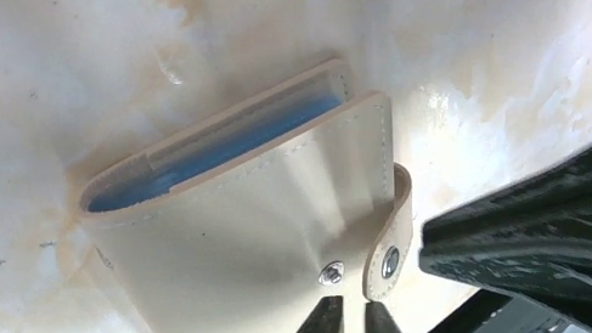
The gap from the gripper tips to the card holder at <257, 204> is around 0.044 metres.
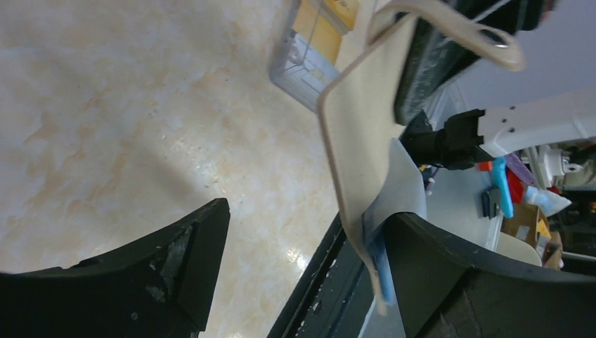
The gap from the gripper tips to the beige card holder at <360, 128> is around 0.057 metres.
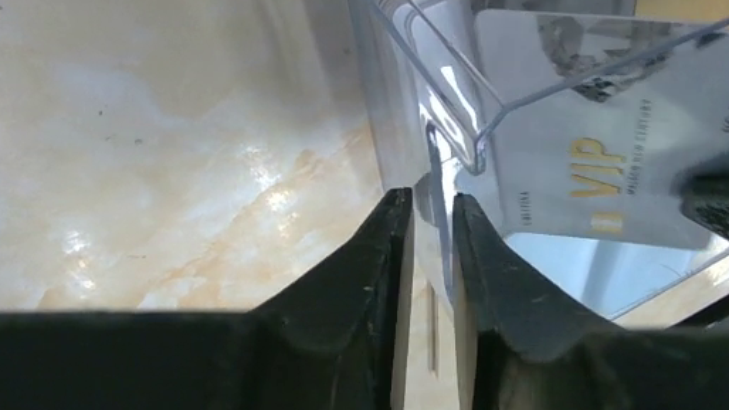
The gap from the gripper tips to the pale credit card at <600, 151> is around 0.043 metres.
